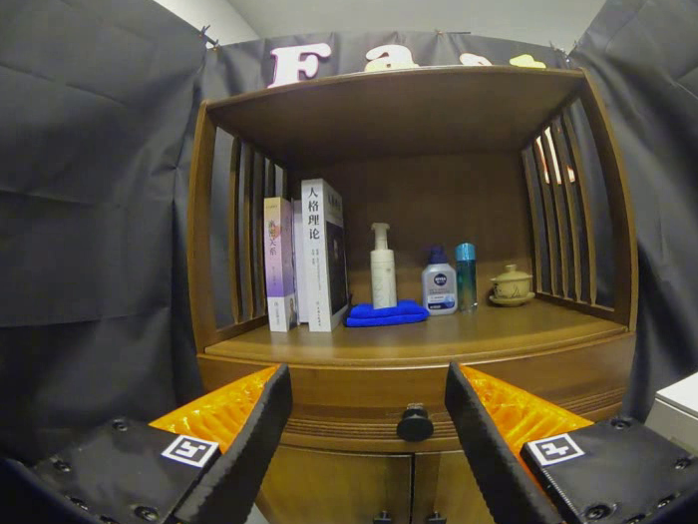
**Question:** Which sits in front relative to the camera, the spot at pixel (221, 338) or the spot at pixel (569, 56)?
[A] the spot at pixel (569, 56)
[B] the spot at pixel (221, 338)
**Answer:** B

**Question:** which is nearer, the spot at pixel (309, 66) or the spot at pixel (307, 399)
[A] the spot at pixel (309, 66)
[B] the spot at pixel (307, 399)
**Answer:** B

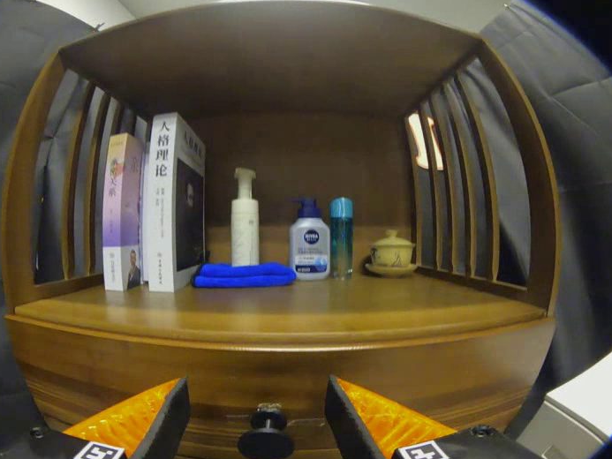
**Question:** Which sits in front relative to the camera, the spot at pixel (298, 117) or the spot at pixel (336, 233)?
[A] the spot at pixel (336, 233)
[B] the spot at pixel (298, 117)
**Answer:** A

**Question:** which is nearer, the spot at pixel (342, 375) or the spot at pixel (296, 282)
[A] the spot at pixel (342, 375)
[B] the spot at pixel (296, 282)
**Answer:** A

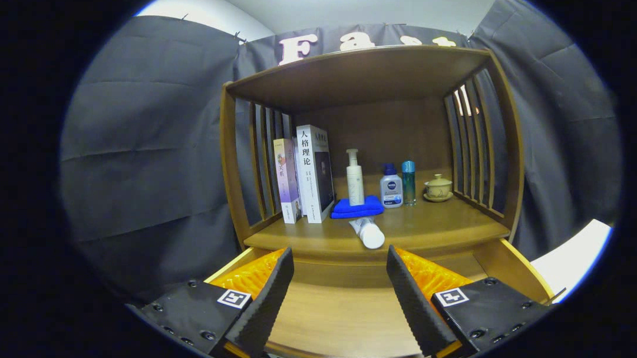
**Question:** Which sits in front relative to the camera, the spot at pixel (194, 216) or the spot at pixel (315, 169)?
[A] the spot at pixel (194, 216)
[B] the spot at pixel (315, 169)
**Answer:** B

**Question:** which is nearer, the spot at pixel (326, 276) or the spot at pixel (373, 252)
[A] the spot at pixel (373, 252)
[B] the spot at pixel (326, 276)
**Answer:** A

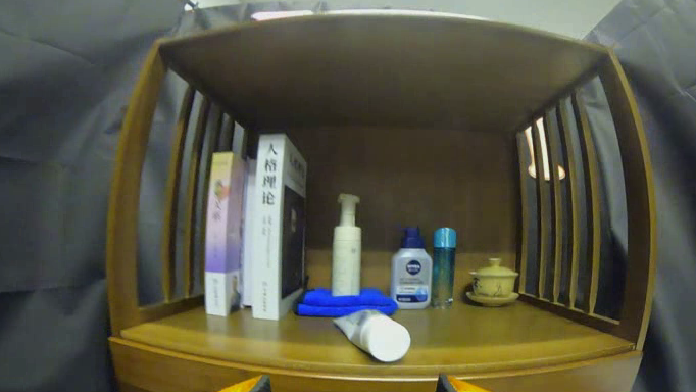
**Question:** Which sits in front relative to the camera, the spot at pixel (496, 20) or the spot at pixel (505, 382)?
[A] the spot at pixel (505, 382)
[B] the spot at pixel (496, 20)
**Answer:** A

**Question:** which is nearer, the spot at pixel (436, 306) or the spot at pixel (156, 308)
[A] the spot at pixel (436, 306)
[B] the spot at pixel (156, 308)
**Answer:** B

